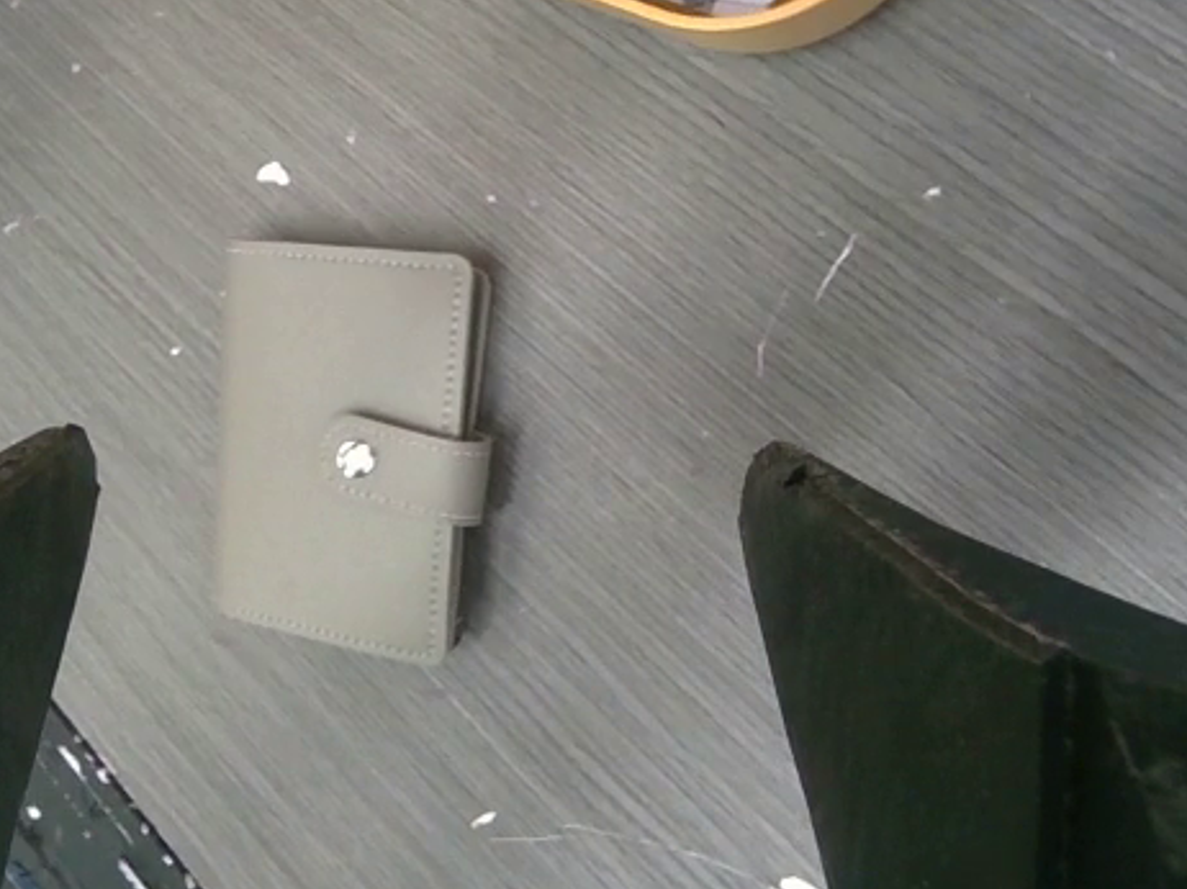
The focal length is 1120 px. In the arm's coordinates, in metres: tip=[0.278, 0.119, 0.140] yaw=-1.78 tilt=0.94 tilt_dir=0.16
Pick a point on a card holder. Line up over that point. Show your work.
Card holder: at (353, 327)
Spot straight below the gripper: (657, 397)
Gap right in the image ≈ -0.078 m
Gap up in the image ≈ 0.016 m
Image right, in the arm's axes = (cos(yaw), sin(yaw)) = (cos(-1.78), sin(-1.78)) = (-0.208, -0.978)
Image up, in the arm's axes = (-sin(yaw), cos(yaw)) = (0.978, -0.208)
Move = gap right × image right + gap up × image up = -0.078 × (-0.208, -0.978) + 0.016 × (0.978, -0.208) = (0.032, 0.073) m
Target = tip + move = (0.278, 0.119) + (0.032, 0.073) = (0.310, 0.192) m
Length of the move = √(0.032² + 0.073²) = 0.080 m
Already lined up (within 0.02 m)? 0.080 ≥ 0.02, so no
